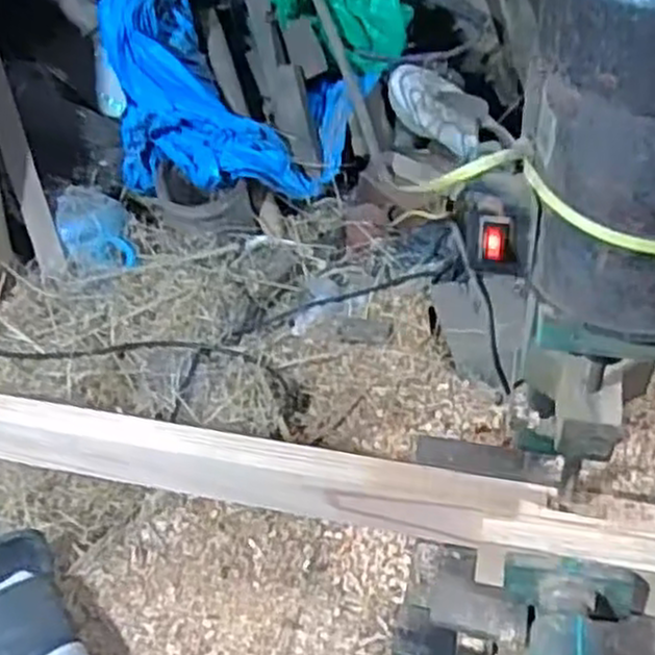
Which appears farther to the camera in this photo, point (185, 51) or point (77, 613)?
point (185, 51)

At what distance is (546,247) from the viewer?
0.453 metres

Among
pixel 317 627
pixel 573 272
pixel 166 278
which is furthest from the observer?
pixel 166 278

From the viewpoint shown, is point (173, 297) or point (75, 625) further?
point (173, 297)

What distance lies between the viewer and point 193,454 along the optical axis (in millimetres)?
750

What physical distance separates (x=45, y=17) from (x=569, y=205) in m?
1.338

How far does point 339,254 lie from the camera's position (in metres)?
1.293

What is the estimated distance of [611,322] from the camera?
1.475 ft

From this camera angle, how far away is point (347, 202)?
4.361ft

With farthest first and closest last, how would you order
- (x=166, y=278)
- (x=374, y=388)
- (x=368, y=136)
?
(x=368, y=136), (x=166, y=278), (x=374, y=388)

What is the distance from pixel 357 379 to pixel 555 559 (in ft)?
1.538

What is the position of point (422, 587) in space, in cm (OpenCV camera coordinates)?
(9.1, 24.9, 77.9)

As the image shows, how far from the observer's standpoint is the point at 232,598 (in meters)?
0.904

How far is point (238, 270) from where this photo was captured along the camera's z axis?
1239mm

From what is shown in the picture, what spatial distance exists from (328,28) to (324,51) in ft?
0.120

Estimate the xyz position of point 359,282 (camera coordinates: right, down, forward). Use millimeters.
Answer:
(50, -70, 1241)

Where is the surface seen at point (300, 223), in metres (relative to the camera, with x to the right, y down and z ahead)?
(-0.045, -0.173, 1.330)

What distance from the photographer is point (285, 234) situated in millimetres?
1313

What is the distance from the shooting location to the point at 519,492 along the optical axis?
0.694m

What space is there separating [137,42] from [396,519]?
0.914 m

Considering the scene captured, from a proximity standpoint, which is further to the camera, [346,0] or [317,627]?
[346,0]

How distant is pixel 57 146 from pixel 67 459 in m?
0.947

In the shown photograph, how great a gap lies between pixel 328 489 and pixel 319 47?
0.821 metres
